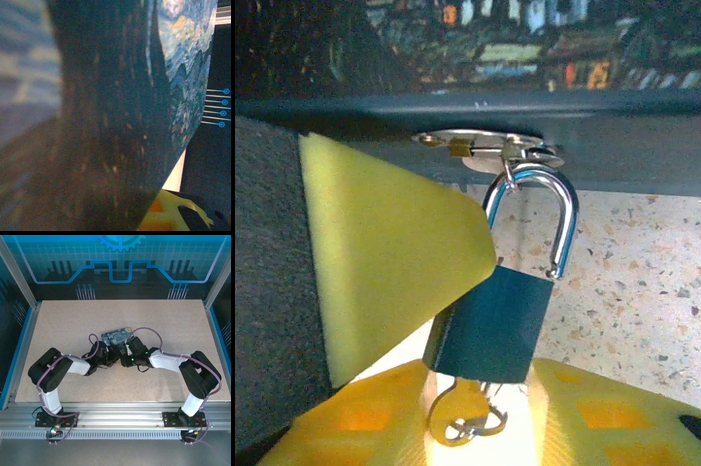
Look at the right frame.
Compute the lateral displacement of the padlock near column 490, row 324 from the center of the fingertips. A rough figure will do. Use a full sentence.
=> Measured sideways from the fingers, the position of the padlock near column 490, row 324 is 2 mm right.
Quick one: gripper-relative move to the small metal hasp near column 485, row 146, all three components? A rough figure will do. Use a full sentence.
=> Getting the fingertips onto the small metal hasp near column 485, row 146 requires moving 0 mm right, 54 mm up and 9 mm forward.
